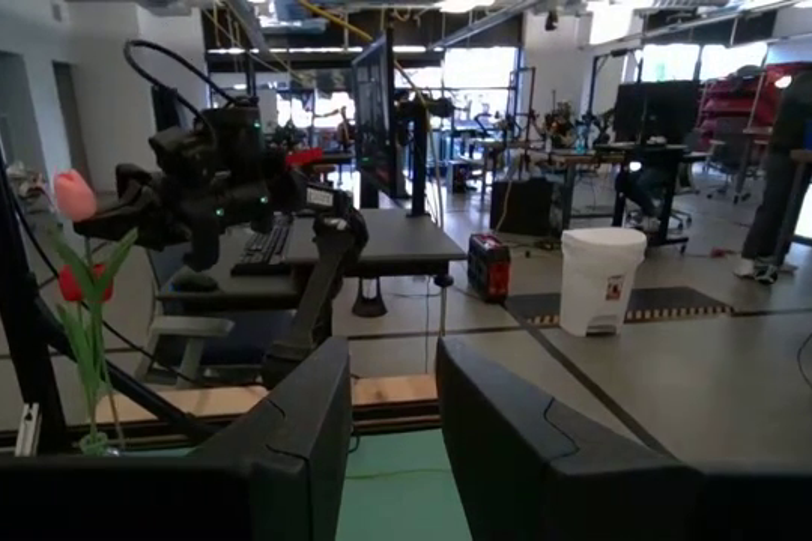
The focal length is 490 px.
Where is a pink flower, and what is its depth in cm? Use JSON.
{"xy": [72, 193], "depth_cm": 43.4}
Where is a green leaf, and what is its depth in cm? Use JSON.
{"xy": [127, 242], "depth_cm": 46.1}
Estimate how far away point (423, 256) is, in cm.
122.3
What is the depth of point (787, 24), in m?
4.541
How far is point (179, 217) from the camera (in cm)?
47.1
